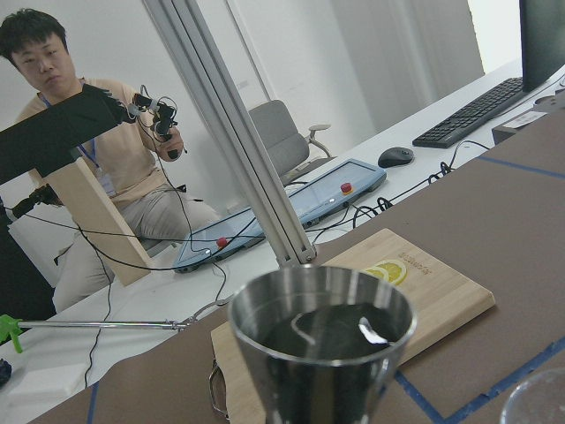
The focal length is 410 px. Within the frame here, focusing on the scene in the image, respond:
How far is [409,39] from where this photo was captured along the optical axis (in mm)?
2384

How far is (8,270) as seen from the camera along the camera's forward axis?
2.231 metres

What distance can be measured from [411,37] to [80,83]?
71.65 inches

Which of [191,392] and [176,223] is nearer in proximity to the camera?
[191,392]

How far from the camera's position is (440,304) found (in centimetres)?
48.0

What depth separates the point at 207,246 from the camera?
1.178m

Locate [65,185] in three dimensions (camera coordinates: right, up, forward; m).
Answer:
(-0.607, 0.082, 1.147)

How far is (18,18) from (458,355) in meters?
1.458

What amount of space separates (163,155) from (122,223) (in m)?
0.397

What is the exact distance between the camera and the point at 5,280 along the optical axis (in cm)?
223.7

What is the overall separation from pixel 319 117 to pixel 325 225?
6.034 ft

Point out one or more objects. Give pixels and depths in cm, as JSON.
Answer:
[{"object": "person", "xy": [135, 168], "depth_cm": 164.2}]

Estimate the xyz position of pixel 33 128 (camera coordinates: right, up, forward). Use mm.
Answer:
(-658, 226, 1079)

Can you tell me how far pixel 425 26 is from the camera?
7.569ft

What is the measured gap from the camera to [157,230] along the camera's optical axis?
1544mm

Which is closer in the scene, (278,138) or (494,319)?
(494,319)

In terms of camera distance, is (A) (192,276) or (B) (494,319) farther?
(A) (192,276)

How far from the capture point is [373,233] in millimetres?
704
